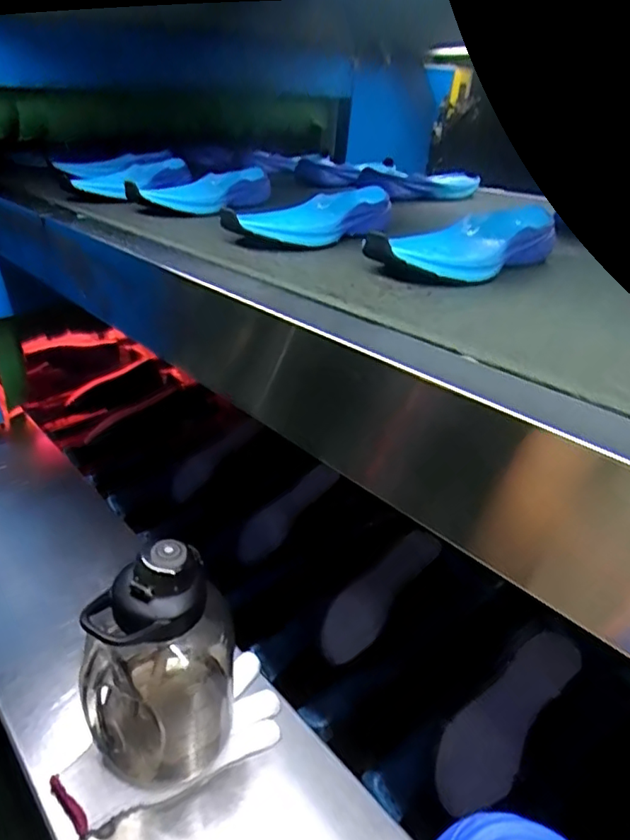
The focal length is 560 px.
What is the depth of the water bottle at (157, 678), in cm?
47.7
